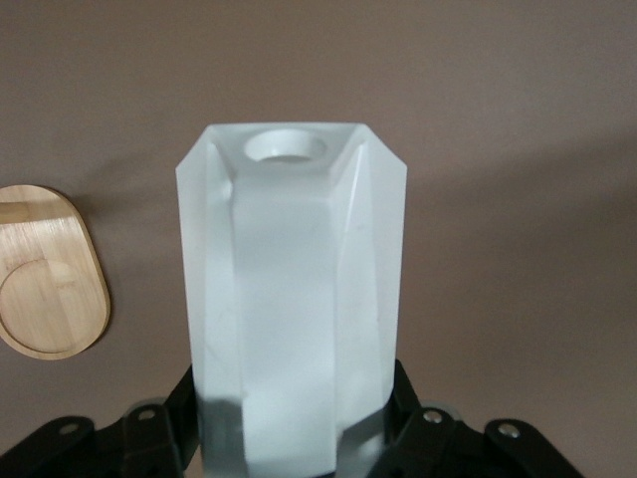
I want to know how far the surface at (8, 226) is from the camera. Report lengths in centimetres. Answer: roughly 45.8 centimetres
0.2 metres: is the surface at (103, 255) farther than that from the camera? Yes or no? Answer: yes
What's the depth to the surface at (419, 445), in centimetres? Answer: roughly 9.7 centimetres
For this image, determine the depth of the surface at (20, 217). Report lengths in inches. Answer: roughly 17.6 inches
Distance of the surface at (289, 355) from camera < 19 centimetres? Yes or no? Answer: yes
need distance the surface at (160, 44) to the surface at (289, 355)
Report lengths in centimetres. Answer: roughly 49.6 centimetres
